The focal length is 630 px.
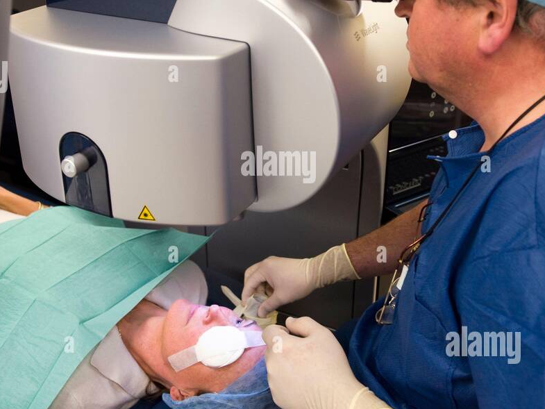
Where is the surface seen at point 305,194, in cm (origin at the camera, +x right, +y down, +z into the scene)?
(5, -1, 89)

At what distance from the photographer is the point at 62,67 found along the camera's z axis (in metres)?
0.81

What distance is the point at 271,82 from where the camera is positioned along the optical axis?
0.83m

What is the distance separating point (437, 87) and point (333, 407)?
507mm

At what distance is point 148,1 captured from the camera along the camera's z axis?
0.89m

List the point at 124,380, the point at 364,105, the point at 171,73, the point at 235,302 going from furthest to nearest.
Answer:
the point at 235,302
the point at 124,380
the point at 364,105
the point at 171,73

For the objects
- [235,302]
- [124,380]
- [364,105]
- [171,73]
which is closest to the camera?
[171,73]

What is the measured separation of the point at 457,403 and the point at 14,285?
760 mm

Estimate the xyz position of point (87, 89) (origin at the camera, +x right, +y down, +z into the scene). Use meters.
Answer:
(-0.23, -0.15, 0.80)

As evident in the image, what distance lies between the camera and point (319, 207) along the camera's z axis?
1.34m

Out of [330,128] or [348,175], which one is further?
[348,175]

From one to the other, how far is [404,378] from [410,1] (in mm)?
565

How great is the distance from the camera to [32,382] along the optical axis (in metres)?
1.01

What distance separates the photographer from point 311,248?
54.1 inches

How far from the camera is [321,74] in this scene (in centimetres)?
79

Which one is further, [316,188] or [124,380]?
[124,380]

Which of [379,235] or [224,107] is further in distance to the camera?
[379,235]

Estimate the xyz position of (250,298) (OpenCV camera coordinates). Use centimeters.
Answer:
(-4, 19, 127)

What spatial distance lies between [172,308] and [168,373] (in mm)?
114

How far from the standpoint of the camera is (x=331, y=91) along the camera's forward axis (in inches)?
31.4

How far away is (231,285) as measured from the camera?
1.38 metres

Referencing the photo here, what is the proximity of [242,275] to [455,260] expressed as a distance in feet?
2.42

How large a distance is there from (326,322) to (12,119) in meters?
0.97
